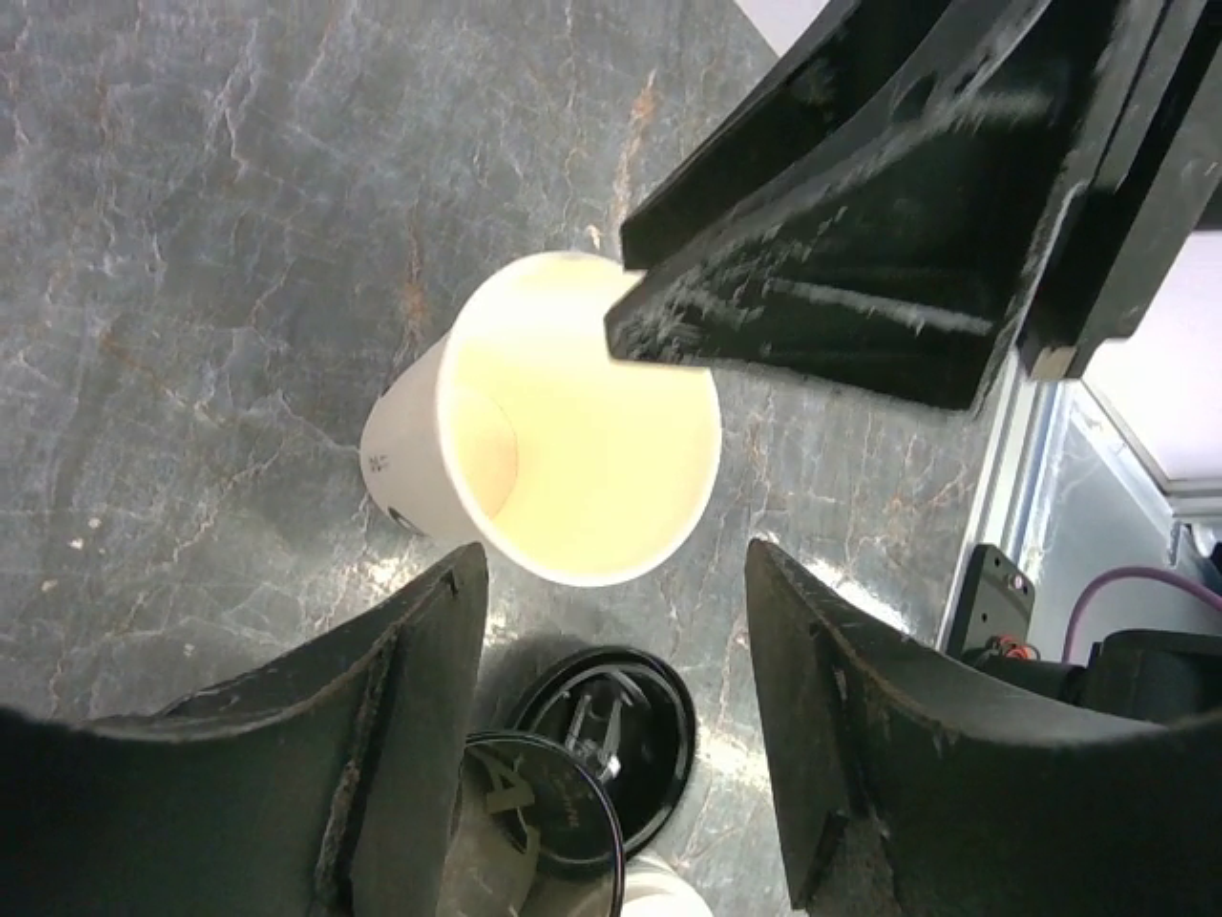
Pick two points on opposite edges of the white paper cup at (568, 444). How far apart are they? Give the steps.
Actual span ~ 8.4 cm
Edge pixels: (448, 337), (678, 543)
Span in pixels = sqrt((678 - 448)**2 + (543 - 337)**2) = 309 px
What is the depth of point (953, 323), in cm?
14.6
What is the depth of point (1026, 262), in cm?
12.8
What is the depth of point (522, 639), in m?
0.302
